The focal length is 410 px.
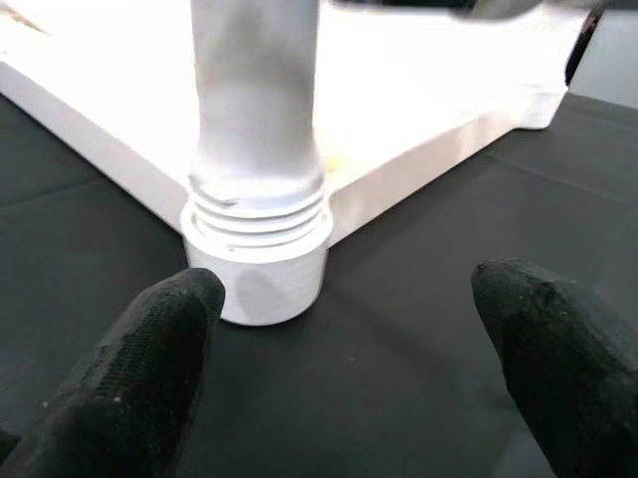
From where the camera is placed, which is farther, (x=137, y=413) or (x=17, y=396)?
(x=17, y=396)

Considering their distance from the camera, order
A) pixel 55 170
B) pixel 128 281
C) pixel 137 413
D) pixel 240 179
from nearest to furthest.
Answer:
1. pixel 137 413
2. pixel 240 179
3. pixel 128 281
4. pixel 55 170

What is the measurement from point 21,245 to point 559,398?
0.214 m

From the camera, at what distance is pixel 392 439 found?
12.7 cm

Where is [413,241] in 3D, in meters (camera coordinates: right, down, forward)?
(0.047, 0.002, 0.211)

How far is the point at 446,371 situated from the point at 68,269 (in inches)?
6.39

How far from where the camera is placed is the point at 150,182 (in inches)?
7.47

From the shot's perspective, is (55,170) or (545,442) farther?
(55,170)

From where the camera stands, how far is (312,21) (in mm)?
104

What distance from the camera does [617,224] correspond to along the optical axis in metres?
0.256

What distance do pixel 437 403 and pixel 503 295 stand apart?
0.223 feet

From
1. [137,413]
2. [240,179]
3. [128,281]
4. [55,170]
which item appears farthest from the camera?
[55,170]

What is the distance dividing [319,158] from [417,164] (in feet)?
0.356

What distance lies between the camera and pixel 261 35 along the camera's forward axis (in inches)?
3.87

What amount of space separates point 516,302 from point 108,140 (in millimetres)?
204

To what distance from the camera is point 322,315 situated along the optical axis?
0.540 ft

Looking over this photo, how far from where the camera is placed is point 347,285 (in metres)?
0.180

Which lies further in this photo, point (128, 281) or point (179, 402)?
point (128, 281)

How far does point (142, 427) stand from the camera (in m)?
0.061

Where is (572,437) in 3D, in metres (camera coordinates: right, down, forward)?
(0.041, 0.033, 0.065)

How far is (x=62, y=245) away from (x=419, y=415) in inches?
6.74

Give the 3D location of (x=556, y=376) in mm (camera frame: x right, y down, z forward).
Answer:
(41, 24, 69)

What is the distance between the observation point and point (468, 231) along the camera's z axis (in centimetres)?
22.3
